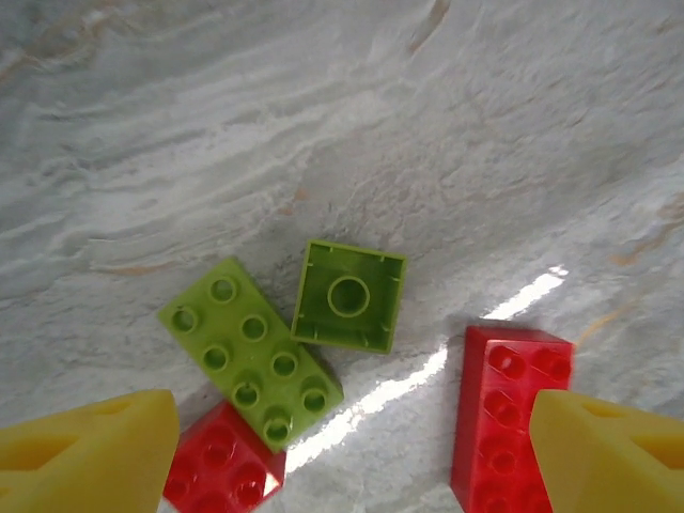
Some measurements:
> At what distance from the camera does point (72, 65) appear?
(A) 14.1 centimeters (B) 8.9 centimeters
A
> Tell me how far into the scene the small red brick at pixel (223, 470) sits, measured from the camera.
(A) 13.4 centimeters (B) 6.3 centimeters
A
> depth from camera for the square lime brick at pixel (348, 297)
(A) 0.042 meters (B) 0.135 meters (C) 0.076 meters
B
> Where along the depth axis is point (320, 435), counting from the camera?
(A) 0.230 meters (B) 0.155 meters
B
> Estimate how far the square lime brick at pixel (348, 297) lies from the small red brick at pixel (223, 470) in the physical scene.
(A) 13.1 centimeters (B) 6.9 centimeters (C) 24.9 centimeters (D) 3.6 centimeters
B
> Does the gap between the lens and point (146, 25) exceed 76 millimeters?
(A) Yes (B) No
A
